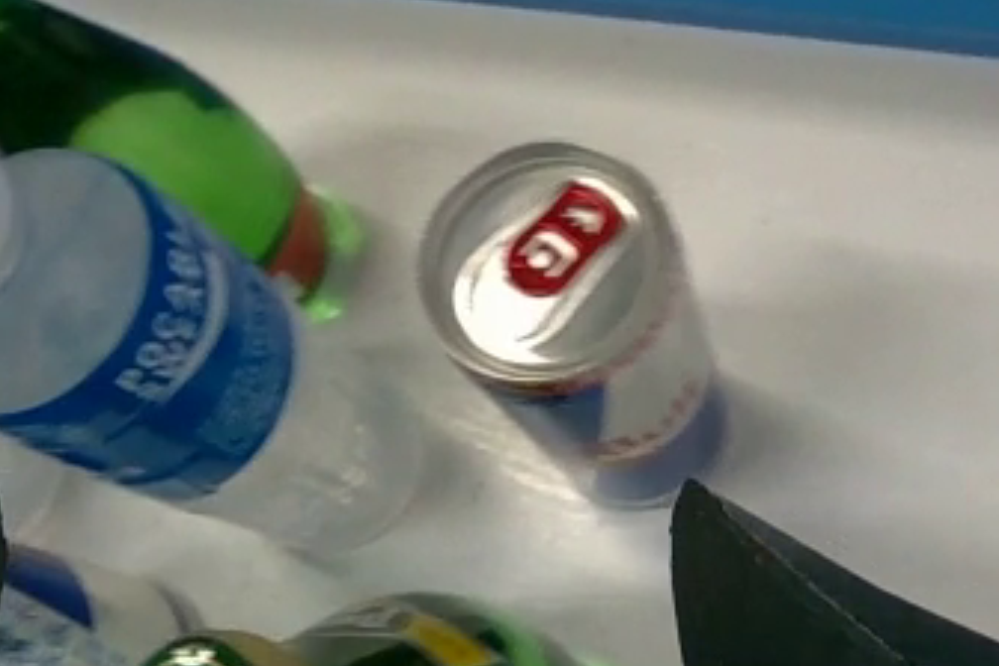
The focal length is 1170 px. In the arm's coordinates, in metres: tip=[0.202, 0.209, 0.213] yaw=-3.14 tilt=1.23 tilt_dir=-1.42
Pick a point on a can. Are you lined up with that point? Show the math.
Can: pixel (557, 280)
Where the gripper would land, going straight down: (637, 653)
Error right in the picture ≈ 0.014 m, ignoring height (the point only appears left of the landing spot because of the viewpoint)
Error up in the picture ≈ 0.060 m
Picture right, in the arm's axes = (cos(yaw), sin(yaw)) = (cos(-3.14), sin(-3.14)) = (-1.000, -0.002)
Picture up, in the arm's axes = (-sin(yaw), cos(yaw)) = (0.002, -1.000)
Move = error right × picture right + error up × picture up = 0.014 × (-1.000, -0.002) + 0.060 × (0.002, -1.000) = (-0.014, -0.060) m
Goal = tip + move = (0.202, 0.209) + (-0.014, -0.060) = (0.188, 0.149) m
Distance to move = √((-0.014)² + (-0.060)²) = 0.062 m
Lined up (within 0.02 m)? 0.062 ≥ 0.02, so no
